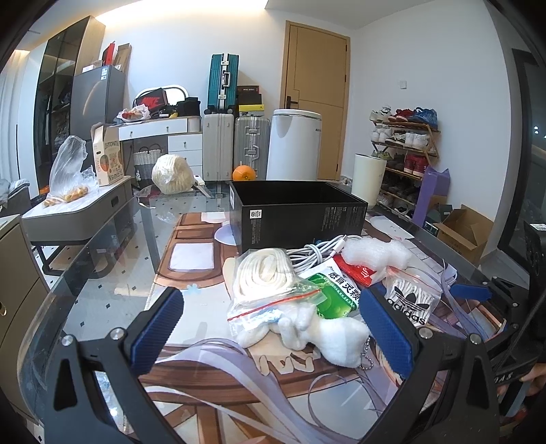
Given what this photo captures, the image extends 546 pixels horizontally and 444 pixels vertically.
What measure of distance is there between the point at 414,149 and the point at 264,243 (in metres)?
1.654

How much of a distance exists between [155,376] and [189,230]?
240 millimetres

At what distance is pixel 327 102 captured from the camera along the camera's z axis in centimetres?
231.9

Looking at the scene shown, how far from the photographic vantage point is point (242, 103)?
182.6cm

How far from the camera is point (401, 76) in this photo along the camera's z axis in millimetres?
1398

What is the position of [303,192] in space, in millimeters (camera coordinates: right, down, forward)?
(54, -61, 360)

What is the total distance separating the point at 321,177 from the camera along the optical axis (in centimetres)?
280.7

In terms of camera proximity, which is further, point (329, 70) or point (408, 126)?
point (329, 70)

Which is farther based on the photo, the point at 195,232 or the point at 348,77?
the point at 348,77

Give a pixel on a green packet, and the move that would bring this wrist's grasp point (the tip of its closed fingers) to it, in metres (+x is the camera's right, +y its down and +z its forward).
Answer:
(338, 294), offset (0.059, 0.025, 0.043)

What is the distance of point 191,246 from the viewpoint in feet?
0.908

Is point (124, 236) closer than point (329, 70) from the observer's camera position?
Yes

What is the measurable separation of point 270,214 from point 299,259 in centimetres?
6.6

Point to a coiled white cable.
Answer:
(317, 249)

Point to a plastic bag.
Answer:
[68, 171]

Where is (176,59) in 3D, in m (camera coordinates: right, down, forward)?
(-1.098, -1.917, 1.634)

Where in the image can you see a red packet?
(358, 273)

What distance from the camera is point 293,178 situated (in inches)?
21.04

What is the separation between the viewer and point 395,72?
1.449 metres

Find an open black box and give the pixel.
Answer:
[293, 215]

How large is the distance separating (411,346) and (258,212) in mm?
195

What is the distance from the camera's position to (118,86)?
1443 mm

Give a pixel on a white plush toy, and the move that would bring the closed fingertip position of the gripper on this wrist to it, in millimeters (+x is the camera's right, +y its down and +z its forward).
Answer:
[324, 331], offset (38, 40, 3)
